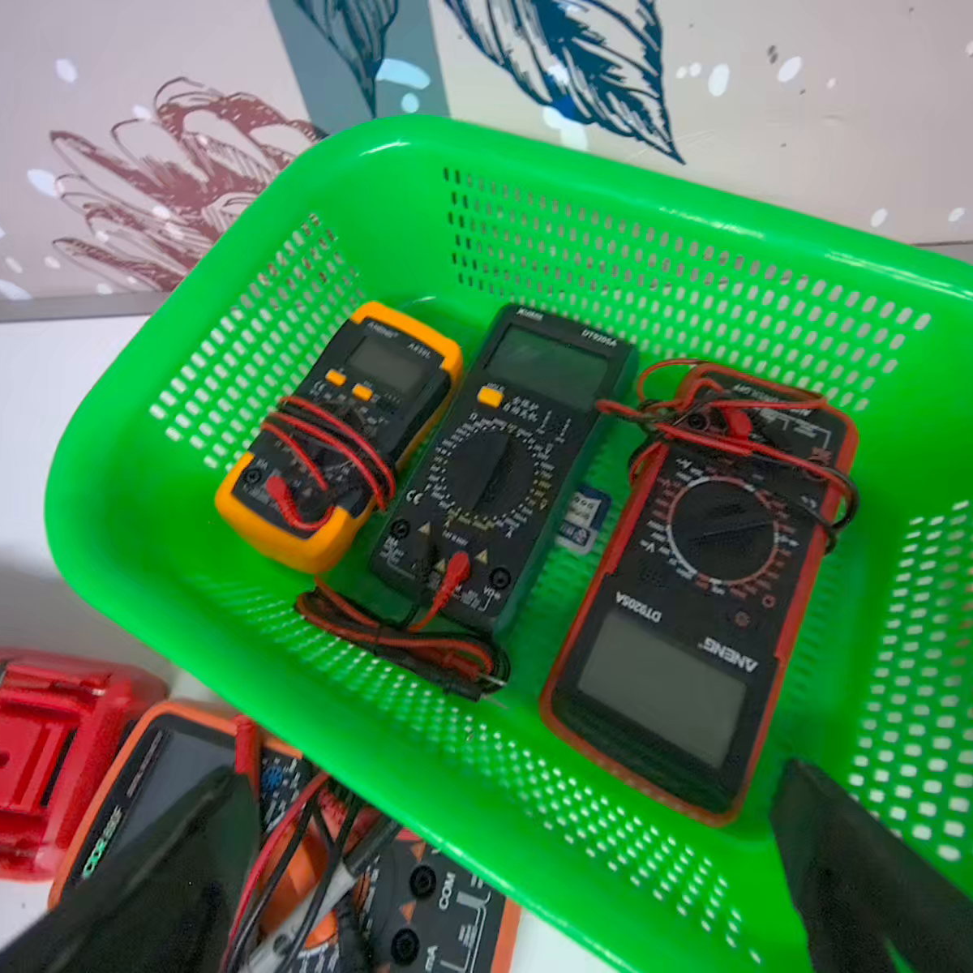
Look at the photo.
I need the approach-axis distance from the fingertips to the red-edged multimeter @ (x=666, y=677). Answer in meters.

About 0.103 m.

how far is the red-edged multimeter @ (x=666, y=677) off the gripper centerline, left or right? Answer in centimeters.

It comes to 6.2 cm right.

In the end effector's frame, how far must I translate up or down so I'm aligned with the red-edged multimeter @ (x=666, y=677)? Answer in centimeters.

The gripper should go 7.8 cm down.

